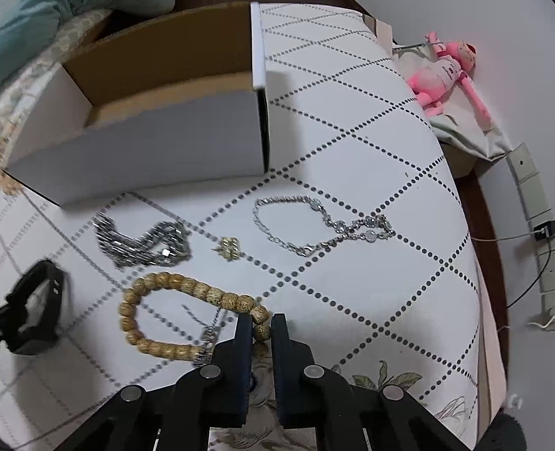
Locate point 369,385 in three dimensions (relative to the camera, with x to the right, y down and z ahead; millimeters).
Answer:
(54, 88, 119)

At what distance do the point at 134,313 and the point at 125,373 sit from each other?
39 mm

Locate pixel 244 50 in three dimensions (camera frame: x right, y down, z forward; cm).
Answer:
(-2.4, -14.6, 17.7)

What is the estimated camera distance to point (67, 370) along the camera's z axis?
114 mm

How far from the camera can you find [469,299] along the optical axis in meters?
0.13

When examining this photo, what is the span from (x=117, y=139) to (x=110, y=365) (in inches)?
5.28

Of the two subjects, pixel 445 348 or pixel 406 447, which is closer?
pixel 406 447

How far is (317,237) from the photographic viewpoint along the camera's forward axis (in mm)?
148

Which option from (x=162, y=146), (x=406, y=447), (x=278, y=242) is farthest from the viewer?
(x=278, y=242)

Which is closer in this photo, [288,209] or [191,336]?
[191,336]

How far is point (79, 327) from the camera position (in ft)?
0.41

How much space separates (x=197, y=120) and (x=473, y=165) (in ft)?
2.44

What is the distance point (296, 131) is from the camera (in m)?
0.17

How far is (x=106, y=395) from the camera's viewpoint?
0.11 meters

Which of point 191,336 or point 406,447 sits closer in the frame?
point 406,447

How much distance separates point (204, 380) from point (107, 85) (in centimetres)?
25.1

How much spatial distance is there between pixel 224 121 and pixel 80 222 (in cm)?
13.5

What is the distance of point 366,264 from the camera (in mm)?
143

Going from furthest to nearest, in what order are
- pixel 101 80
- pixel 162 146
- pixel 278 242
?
1. pixel 101 80
2. pixel 278 242
3. pixel 162 146

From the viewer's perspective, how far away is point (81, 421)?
0.328 feet

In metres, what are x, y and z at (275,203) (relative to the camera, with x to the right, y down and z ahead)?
(-0.001, -0.013, 0.155)

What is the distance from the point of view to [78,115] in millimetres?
170

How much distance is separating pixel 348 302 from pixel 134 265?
0.426ft
